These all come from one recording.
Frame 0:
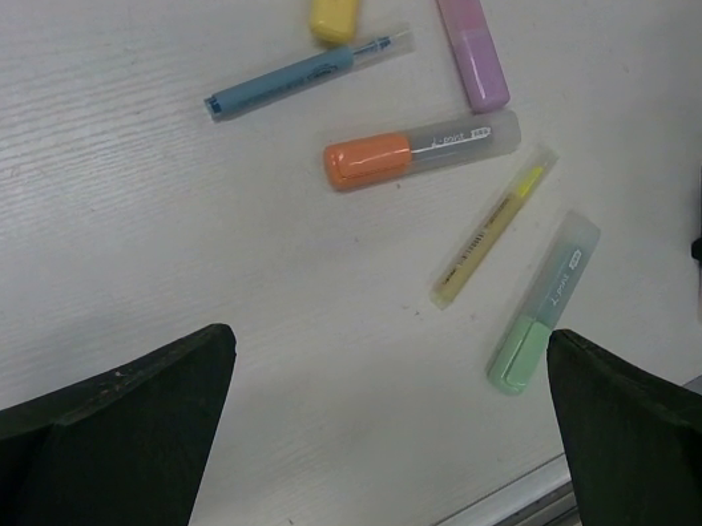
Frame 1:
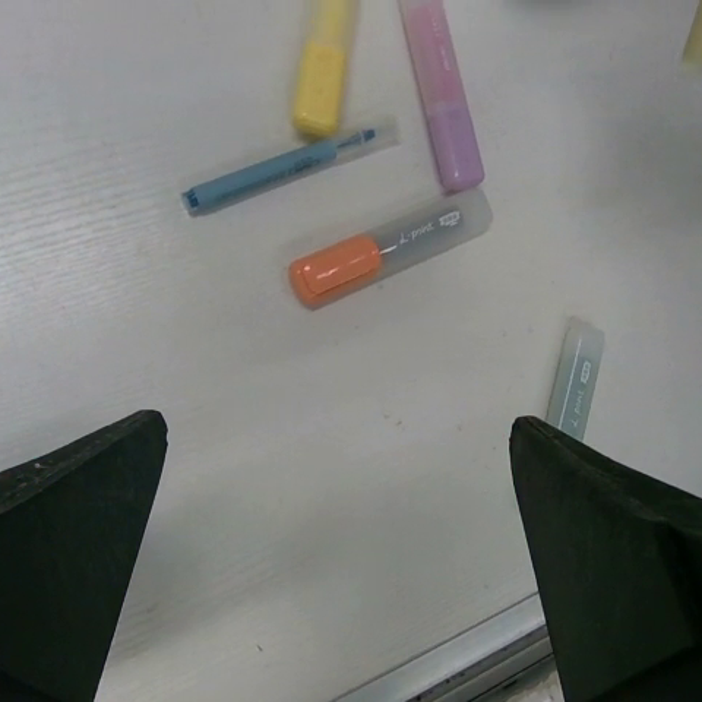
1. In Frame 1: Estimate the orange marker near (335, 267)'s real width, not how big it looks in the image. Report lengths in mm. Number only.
25
